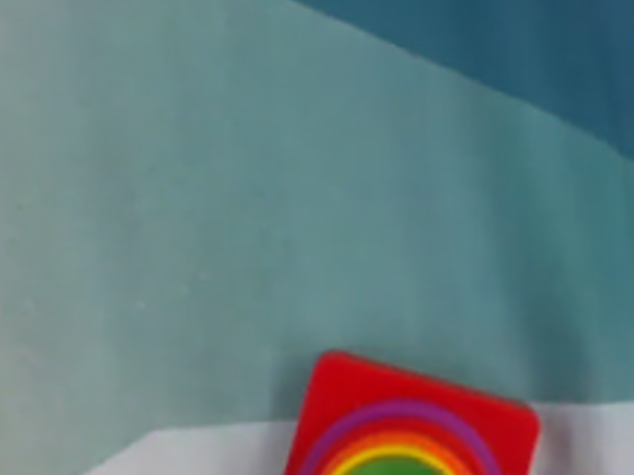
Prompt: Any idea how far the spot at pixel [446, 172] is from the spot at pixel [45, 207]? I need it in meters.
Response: Around 0.105 m

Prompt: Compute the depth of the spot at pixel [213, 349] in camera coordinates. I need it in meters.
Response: Around 0.349 m

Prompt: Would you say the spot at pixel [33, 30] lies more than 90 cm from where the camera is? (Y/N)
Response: N

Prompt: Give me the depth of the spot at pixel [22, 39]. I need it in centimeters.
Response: Around 35.2 cm

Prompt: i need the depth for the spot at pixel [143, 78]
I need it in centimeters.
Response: Around 35.0 cm

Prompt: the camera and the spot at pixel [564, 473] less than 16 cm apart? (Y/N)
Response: N

